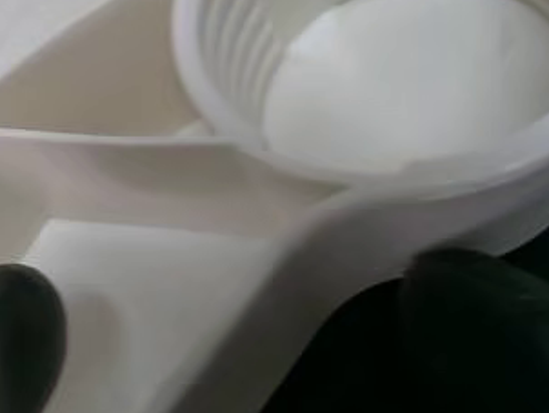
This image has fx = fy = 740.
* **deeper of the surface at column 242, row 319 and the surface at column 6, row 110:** surface at column 6, row 110
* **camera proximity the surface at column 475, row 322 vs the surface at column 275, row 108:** surface at column 475, row 322
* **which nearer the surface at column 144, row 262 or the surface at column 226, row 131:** surface at column 226, row 131
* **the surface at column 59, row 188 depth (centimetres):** 11.6
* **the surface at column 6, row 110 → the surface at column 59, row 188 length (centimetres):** 1.6
